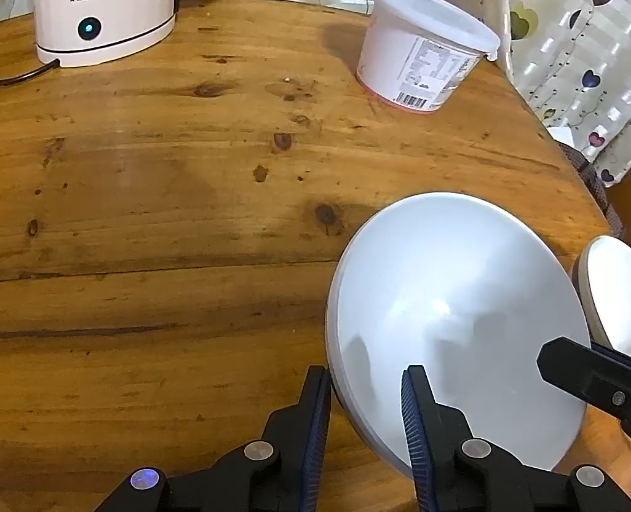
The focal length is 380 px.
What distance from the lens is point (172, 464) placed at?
0.431 feet

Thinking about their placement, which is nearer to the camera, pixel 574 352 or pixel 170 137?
pixel 574 352

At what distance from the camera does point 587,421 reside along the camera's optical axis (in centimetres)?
18.3

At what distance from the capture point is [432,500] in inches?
2.44

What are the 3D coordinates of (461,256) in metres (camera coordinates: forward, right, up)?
(0.150, 0.061, 0.000)

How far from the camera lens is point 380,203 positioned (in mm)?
236

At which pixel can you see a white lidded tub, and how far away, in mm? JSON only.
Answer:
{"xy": [420, 47], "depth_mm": 250}

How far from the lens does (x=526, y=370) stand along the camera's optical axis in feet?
0.45

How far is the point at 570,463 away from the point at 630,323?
0.368 ft

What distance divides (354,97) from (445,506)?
302 millimetres

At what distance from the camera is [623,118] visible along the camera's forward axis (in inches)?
24.08

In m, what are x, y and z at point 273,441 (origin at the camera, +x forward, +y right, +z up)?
(0.084, -0.011, -0.045)

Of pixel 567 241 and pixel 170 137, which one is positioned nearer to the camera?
pixel 170 137

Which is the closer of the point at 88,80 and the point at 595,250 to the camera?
the point at 595,250

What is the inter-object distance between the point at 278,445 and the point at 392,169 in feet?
0.70

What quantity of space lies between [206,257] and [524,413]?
164 millimetres

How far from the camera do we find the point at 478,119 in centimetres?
34.1

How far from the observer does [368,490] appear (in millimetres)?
143
